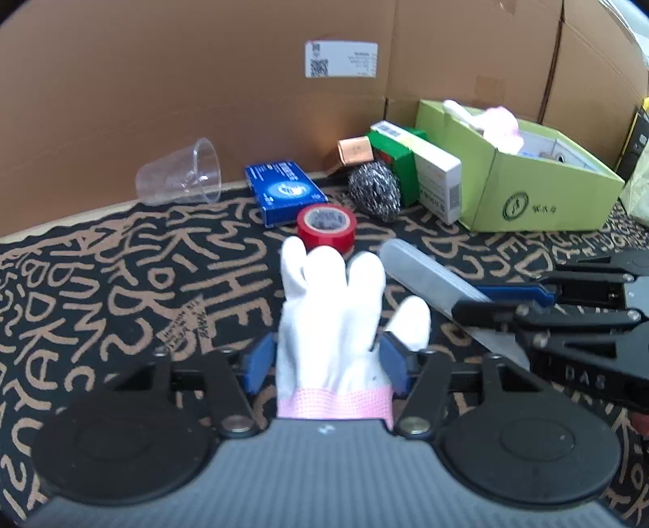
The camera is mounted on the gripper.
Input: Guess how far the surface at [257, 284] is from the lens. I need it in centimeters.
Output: About 20.7 centimeters.
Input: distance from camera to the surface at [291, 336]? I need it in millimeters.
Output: About 143 millimeters.
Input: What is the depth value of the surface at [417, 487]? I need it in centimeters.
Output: About 4.3 centimeters.
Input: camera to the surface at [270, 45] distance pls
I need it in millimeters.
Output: About 236 millimeters.
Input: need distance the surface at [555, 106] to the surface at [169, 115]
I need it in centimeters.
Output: About 61.9 centimeters.
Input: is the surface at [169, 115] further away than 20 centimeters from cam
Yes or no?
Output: Yes.
